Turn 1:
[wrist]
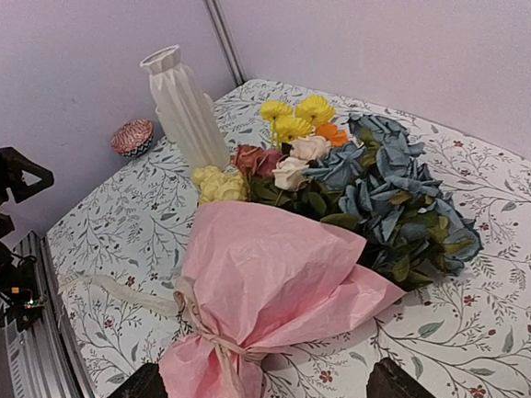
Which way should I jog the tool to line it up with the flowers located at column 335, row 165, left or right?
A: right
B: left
A
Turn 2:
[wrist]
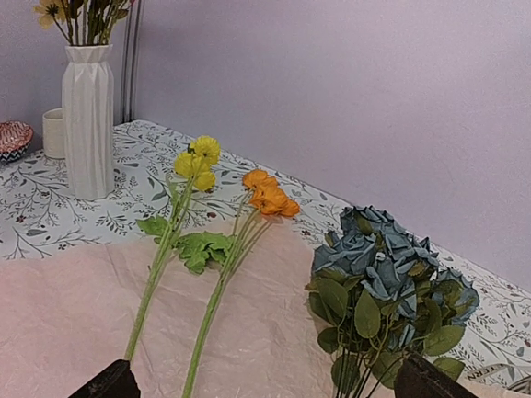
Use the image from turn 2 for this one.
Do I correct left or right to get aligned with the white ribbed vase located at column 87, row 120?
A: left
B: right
A
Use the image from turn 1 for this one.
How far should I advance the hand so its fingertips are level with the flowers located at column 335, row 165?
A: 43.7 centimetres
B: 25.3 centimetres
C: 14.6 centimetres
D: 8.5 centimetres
B
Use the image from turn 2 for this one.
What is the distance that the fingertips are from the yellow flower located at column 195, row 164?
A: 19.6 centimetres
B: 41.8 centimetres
B
